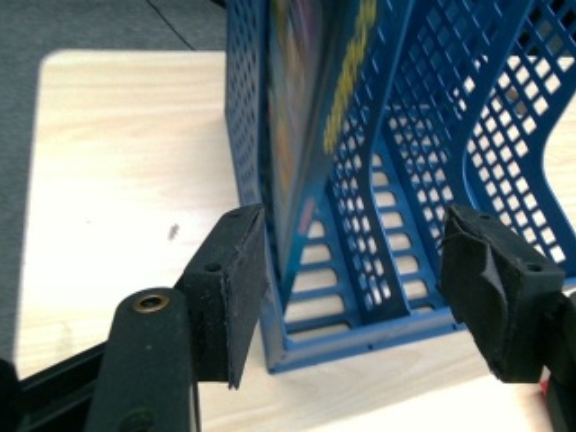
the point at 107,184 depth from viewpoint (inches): 14.0
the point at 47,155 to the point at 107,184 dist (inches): 2.3
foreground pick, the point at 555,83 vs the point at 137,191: point at 137,191
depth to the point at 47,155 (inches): 14.2
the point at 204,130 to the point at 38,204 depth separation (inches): 2.3
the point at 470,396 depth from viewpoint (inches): 12.3
